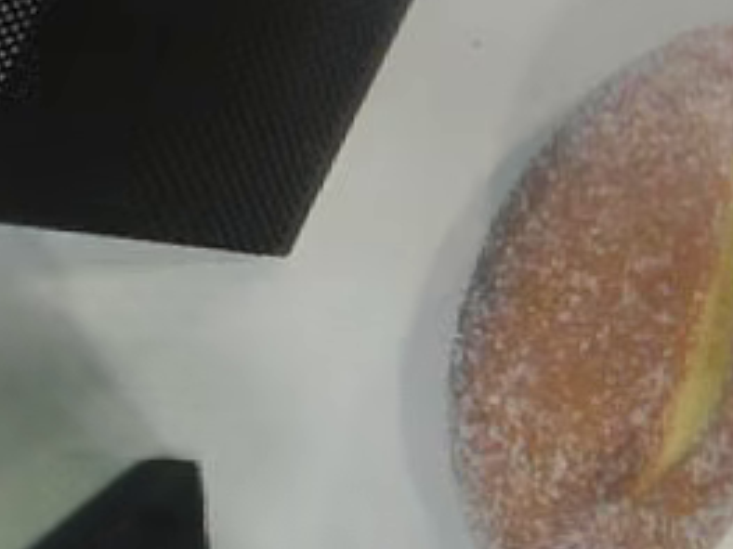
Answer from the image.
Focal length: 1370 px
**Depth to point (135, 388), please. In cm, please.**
Roughly 32.8 cm

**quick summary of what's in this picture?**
A sugar-coated bun with a yellow filling sits on a pale surface at the right, with a black textured piece at the top left and a dark shape at the bottom left edge.

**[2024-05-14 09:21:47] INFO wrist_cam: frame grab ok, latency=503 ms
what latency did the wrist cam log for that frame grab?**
The logged latency was 503 ms.

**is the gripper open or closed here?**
looks open

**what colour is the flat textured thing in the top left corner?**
black

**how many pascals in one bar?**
One bar is 100,000 pascals.

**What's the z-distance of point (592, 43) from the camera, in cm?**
Roughly 29.0 cm

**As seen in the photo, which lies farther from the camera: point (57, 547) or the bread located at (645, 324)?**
The bread located at (645, 324)

